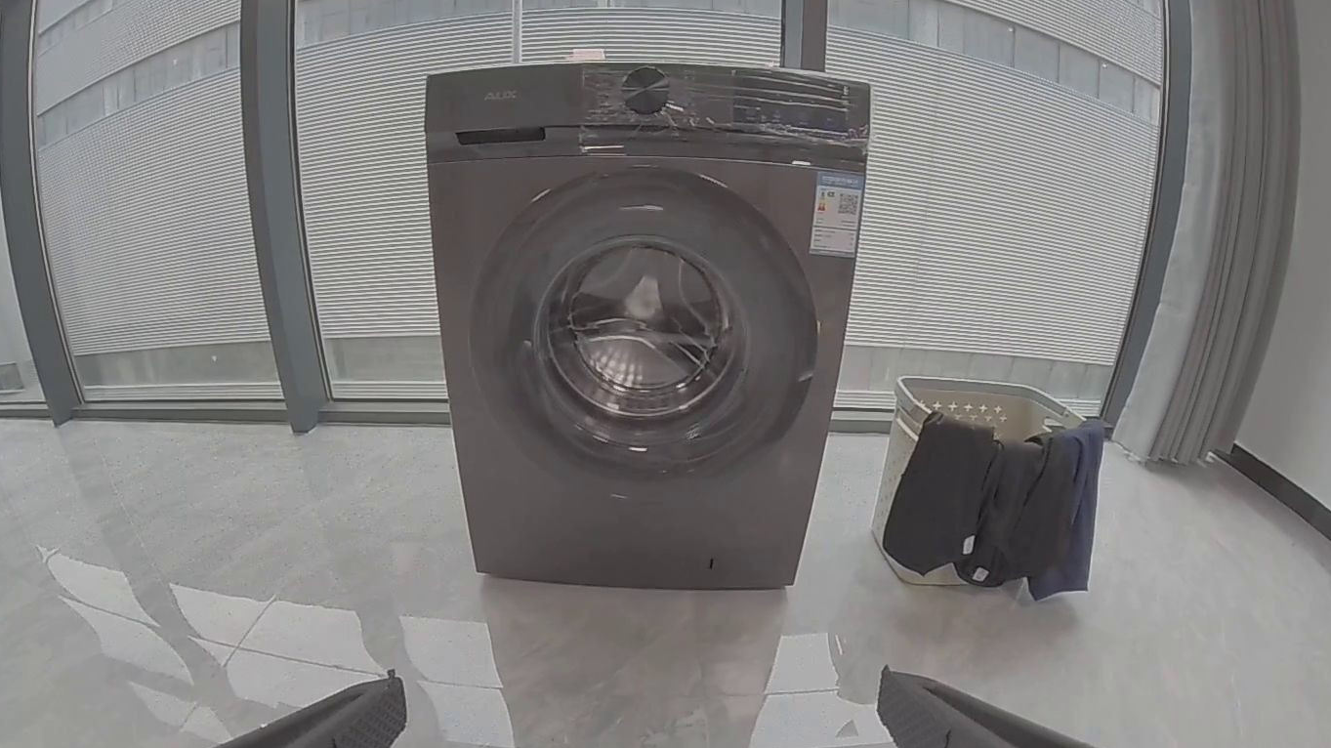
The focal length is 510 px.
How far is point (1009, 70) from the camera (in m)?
1.11
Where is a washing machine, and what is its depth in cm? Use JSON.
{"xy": [642, 234], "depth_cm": 64.1}
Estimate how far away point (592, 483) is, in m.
0.81
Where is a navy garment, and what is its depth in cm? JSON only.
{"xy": [1091, 437], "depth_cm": 71.9}
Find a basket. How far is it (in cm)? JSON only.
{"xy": [1019, 411], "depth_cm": 95.7}
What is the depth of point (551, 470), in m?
0.80
